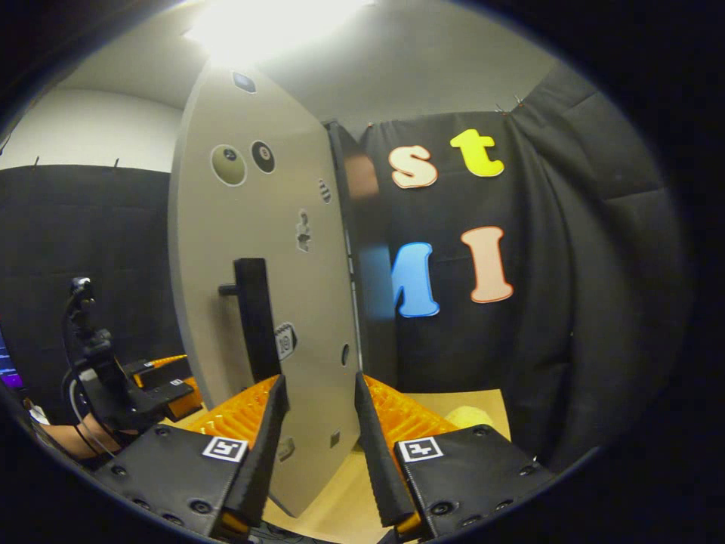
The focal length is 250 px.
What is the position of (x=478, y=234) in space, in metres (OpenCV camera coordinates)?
(0.472, -0.169, 0.898)

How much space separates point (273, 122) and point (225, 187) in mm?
187

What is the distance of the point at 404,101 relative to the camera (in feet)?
3.430

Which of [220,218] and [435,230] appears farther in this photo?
[435,230]

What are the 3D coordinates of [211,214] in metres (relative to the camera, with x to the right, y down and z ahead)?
(-0.119, -0.053, 0.163)

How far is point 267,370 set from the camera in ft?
0.525

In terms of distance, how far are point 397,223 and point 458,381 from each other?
806 millimetres

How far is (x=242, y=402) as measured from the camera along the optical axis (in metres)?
0.097

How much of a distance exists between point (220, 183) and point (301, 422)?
32.9 cm

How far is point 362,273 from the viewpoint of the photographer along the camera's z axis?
49.5cm

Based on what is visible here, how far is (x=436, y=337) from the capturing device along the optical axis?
927mm

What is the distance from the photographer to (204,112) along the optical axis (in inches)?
5.86

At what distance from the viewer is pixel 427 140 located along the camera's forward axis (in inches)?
39.23

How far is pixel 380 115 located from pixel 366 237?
3.445 feet

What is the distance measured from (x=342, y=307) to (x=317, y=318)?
10.0 centimetres

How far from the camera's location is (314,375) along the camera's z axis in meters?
0.305

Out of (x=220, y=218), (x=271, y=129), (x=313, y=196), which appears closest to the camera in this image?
(x=220, y=218)

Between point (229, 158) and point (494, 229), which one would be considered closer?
point (229, 158)

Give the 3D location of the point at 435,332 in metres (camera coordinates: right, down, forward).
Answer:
(0.300, 0.268, 0.929)

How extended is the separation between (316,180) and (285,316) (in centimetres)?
27.4

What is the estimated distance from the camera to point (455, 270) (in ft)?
3.008

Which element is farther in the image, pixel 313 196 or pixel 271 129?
pixel 313 196

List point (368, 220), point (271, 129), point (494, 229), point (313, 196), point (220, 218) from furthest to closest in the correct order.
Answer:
point (494, 229) > point (368, 220) > point (313, 196) > point (271, 129) > point (220, 218)
